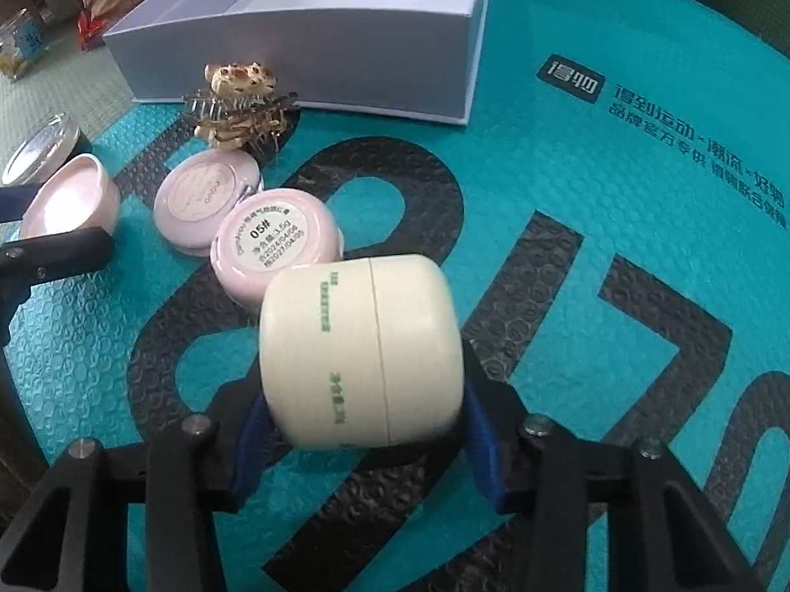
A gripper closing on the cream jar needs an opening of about 48 millimetres.
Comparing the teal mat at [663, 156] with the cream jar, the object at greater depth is the teal mat.
